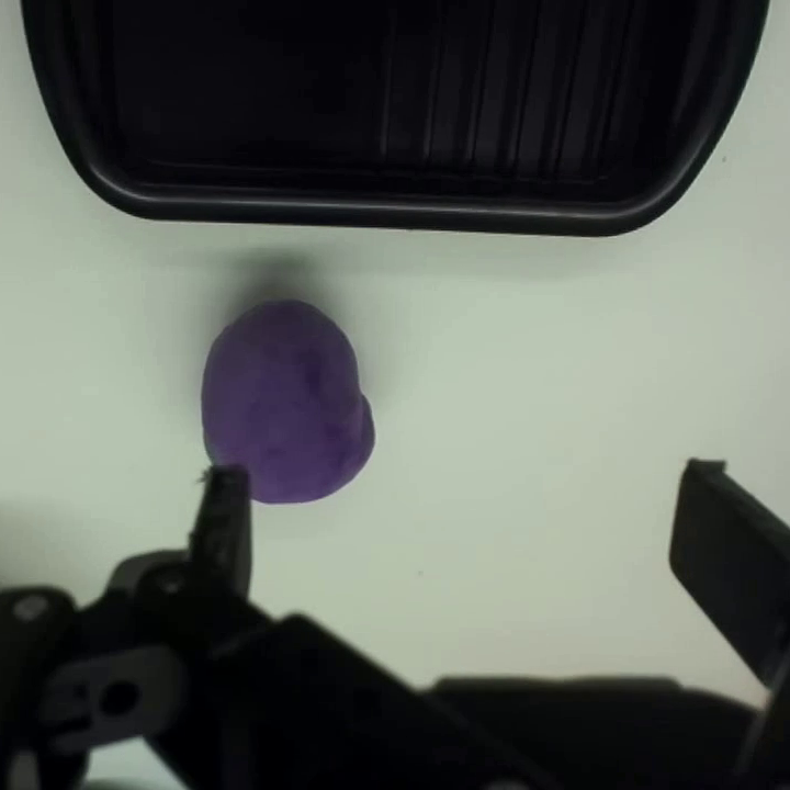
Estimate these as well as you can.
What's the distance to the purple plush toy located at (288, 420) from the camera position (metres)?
roughly 0.293 metres
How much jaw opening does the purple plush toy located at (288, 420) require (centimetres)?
roughly 6.1 centimetres
